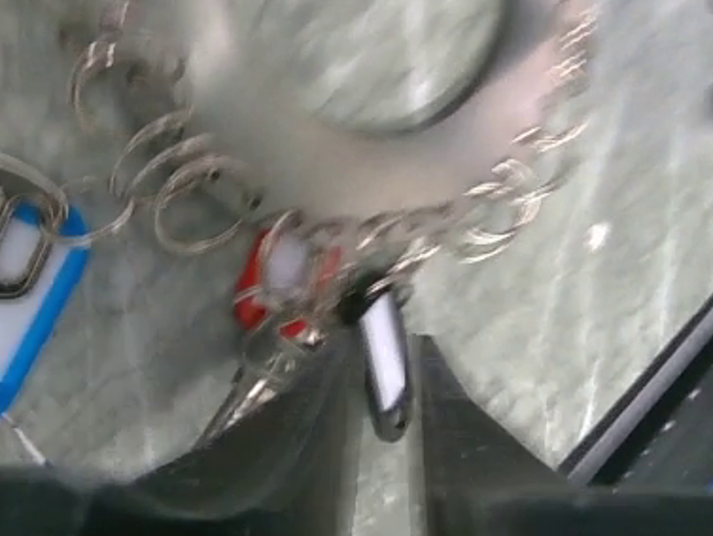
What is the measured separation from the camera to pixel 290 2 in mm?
164

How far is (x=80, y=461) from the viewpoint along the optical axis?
0.529 ft

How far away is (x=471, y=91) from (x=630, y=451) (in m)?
0.182

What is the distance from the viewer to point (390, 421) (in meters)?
0.199

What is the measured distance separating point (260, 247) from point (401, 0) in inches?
2.75

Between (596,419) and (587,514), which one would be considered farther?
(596,419)

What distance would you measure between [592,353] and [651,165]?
0.071m

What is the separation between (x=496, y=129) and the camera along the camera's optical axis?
21.0cm

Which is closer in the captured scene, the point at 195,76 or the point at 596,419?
the point at 195,76

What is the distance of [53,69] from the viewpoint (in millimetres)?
140

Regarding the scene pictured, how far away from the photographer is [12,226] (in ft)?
0.466

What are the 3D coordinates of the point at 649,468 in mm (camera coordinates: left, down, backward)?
(-126, 86, -308)

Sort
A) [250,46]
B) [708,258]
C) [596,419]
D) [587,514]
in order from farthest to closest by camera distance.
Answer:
1. [708,258]
2. [596,419]
3. [250,46]
4. [587,514]

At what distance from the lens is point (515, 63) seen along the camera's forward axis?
20.9 centimetres

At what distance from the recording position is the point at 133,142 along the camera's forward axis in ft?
0.497

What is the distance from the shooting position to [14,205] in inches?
5.57

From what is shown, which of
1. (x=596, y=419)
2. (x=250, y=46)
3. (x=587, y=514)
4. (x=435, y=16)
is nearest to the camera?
(x=587, y=514)

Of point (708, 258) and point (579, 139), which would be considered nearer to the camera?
point (579, 139)

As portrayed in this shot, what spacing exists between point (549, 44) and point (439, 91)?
0.045m

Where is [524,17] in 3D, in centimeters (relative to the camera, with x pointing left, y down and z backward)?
(-4.8, -7.1, -20.7)

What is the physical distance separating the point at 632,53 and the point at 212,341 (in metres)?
0.167

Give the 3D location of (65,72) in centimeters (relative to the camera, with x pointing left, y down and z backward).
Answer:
(5.4, -3.6, -14.1)

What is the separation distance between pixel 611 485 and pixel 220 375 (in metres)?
0.192
